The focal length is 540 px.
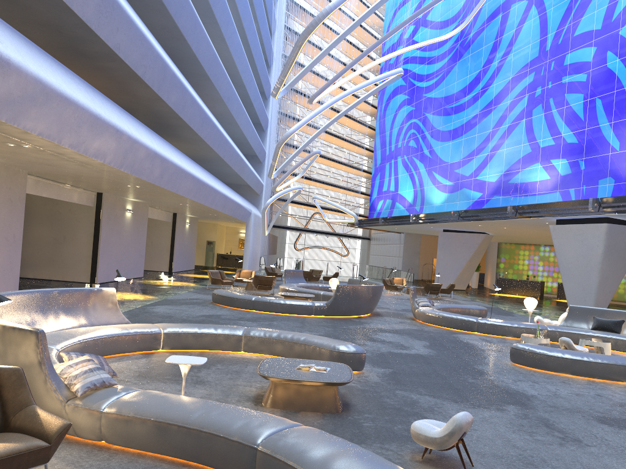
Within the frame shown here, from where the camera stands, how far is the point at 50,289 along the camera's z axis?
8133 mm

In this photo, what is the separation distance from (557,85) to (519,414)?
22.7 meters

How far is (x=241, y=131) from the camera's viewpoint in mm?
34902

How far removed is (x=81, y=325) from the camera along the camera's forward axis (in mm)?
8436

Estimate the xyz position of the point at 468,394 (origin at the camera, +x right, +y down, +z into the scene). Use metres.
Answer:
(2.22, 2.03, 7.73)

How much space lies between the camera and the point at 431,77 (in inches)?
1465

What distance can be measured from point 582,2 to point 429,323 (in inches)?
707

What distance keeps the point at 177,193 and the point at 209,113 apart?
15.8ft

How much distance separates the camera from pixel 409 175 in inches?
1543

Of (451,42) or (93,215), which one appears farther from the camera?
(451,42)

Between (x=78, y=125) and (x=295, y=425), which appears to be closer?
(x=295, y=425)

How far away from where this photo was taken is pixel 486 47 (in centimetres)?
3106

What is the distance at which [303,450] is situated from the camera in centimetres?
396

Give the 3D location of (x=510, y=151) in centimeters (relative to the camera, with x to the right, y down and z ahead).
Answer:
(1030, -529, 2830)

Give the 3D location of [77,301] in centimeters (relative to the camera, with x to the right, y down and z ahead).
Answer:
(-371, 77, 853)

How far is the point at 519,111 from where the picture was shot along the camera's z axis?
91.3 ft

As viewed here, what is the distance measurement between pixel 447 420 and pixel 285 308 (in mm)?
9167

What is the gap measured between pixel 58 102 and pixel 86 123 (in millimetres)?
1218

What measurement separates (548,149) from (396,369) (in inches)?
799

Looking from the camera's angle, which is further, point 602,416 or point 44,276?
point 44,276

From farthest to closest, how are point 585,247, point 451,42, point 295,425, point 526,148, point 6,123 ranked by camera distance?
point 451,42 → point 526,148 → point 585,247 → point 6,123 → point 295,425

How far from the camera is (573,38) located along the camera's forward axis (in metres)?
24.5

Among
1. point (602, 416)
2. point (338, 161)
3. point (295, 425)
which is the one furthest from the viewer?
point (338, 161)
